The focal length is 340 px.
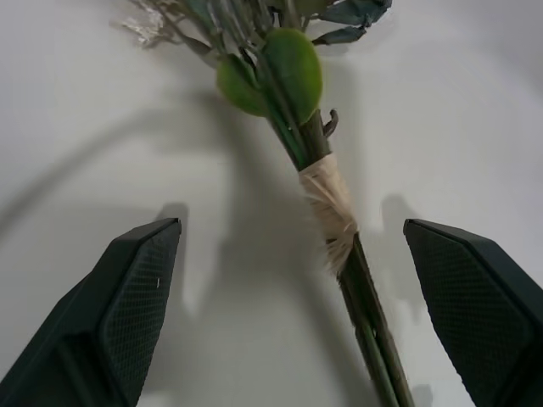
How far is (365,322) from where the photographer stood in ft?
0.350

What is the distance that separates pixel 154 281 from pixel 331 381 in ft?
0.223

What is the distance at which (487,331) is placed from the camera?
6.8 centimetres

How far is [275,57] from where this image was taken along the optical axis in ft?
0.323

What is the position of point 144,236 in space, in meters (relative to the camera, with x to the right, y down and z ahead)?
(-0.030, 0.008, 0.080)

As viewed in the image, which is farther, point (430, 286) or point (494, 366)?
point (430, 286)

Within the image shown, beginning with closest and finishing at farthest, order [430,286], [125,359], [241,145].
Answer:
1. [125,359]
2. [430,286]
3. [241,145]

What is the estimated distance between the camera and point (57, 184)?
0.365ft

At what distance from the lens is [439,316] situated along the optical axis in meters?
0.085

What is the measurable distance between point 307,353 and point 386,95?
110mm

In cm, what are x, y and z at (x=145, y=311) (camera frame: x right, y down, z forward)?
(-2.8, 2.4, 7.5)

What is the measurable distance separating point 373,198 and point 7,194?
128mm

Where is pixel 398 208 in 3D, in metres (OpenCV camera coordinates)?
(0.050, 0.001, 0.131)

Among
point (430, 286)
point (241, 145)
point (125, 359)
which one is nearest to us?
point (125, 359)

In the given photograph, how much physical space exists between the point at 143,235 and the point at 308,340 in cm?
6.5

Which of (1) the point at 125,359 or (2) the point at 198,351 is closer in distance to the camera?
(1) the point at 125,359

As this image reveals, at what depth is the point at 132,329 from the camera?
0.224ft

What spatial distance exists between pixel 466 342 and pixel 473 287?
0.013 meters

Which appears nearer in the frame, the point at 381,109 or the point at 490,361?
the point at 490,361

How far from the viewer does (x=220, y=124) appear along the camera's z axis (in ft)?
0.410

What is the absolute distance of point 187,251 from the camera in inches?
4.50

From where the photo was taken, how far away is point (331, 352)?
0.364 ft

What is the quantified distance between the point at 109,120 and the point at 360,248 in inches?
3.87
